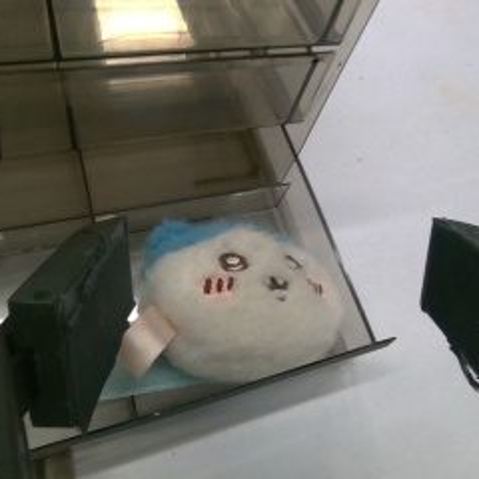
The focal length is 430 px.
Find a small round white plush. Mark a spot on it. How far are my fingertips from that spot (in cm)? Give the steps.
Where the fingertips would meet: at (272, 247), depth: about 11.2 cm
Small round white plush: at (238, 286), depth: about 11.8 cm
Forward = object depth - fingertip depth = 11.8 - 11.2 = 0.6 cm
Right of the fingertips: about -0.9 cm
Down from the fingertips: about 1.1 cm
Straight-line distance = sqrt(forward^2 + right^2 + down^2) = sqrt(0.6^2 + (-0.9)^2 + 1.1^2) = 1.5 cm
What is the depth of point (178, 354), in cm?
11.2
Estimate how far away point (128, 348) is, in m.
0.093
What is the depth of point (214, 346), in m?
0.113
